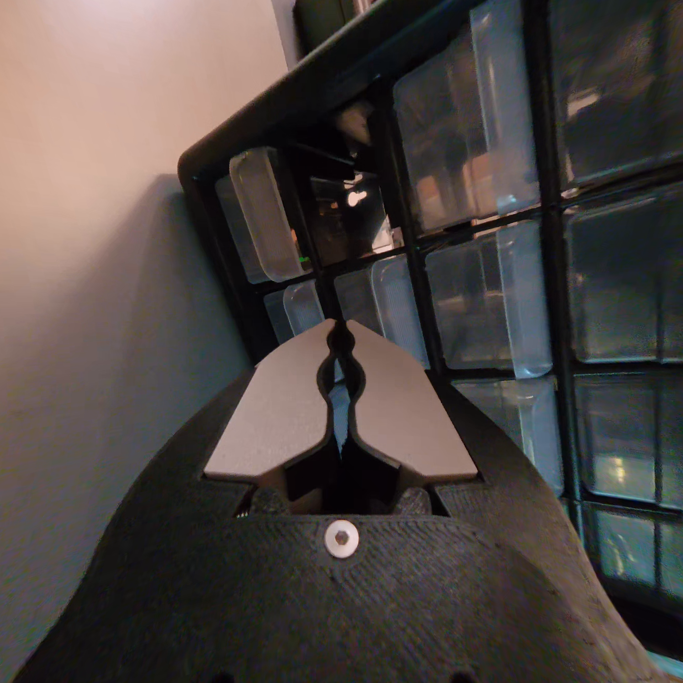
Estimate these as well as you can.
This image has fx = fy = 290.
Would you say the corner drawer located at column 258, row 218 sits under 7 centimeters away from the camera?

no

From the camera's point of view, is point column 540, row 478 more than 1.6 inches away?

yes

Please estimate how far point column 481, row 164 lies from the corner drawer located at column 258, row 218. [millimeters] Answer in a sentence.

A straight line from point column 481, row 164 to the corner drawer located at column 258, row 218 would be 89 millimeters long.

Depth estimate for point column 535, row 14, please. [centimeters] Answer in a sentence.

Measured from the camera, point column 535, row 14 is 8.0 centimeters away.

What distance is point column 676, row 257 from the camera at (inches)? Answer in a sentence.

In camera coordinates, point column 676, row 257 has a depth of 3.2 inches.

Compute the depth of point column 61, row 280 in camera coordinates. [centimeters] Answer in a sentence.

From where the picture was taken, point column 61, row 280 is about 10.7 centimeters away.

